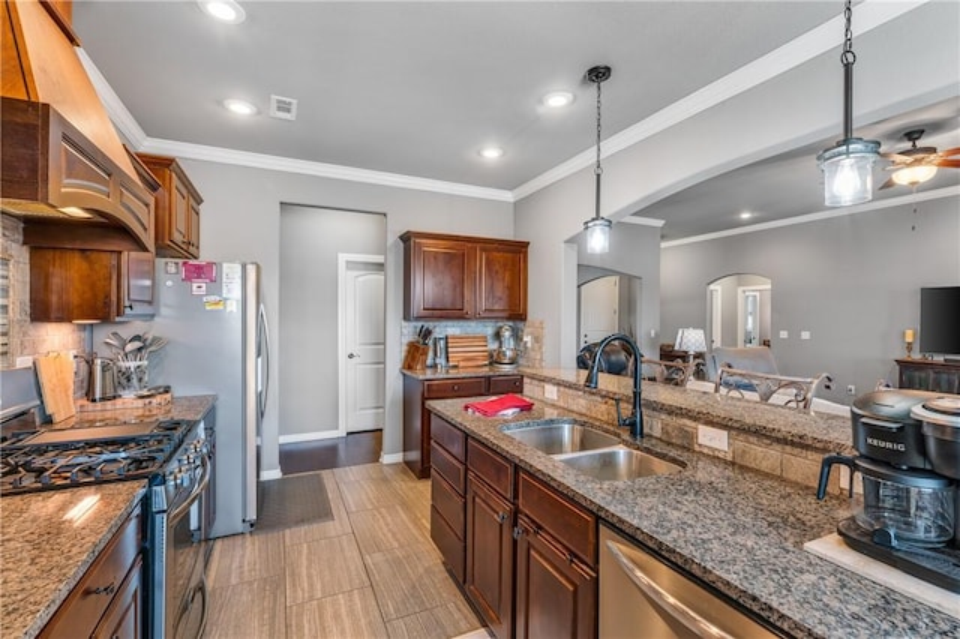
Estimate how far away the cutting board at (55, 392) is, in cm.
217.2
